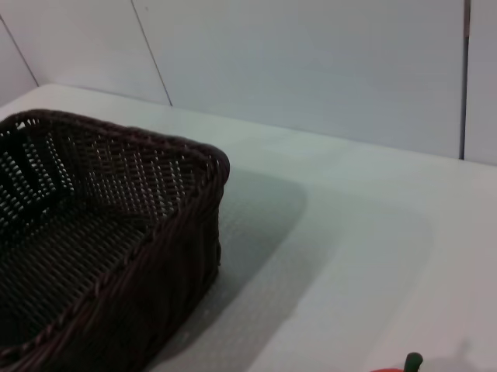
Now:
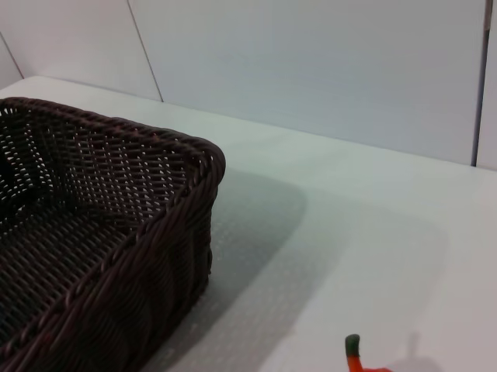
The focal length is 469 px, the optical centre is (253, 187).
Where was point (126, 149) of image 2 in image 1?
[140, 155]
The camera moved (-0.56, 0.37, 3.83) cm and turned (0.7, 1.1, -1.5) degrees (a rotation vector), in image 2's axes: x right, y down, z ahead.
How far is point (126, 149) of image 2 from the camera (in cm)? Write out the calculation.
Same point in image 1: (140, 155)
Lens distortion: small
With the camera's turn undone = (140, 155) rotated by (-0.7, -1.1, 1.5) degrees = (131, 158)
Parallax in y = 158 - 149 = 9 px, too small to triangulate
Estimated depth ≈ 40.1 cm
